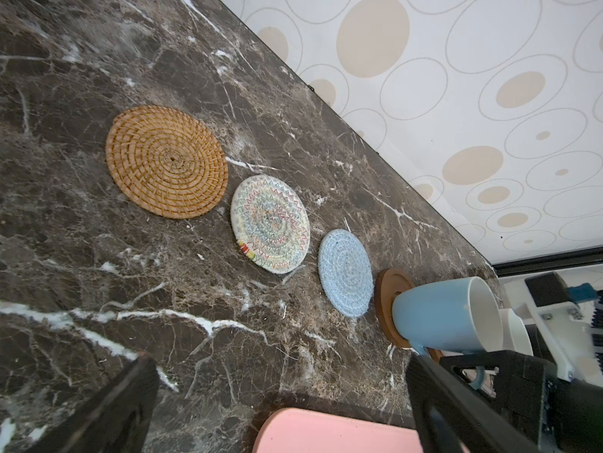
[request] Which is the closer of the two, pixel <0, 81> or pixel <319, 130>?
[reply] pixel <0, 81>
[request] Could you estimate how far pixel <130, 30> is from the camera in cm?
[reply] 24.1 cm
[request] What's farther from the viewpoint: pixel <507, 298> or pixel <533, 121>?
[reply] pixel <507, 298>
[request] What is the distance between the camera and pixel <461, 94> in cm?
[reply] 45.1 cm
[request] What's the camera's distance to pixel <449, 213> in cm?
[reply] 69.0 cm
[request] Distance from pixel <449, 213> to pixel <0, 81> in cm?
[reply] 79.5 cm
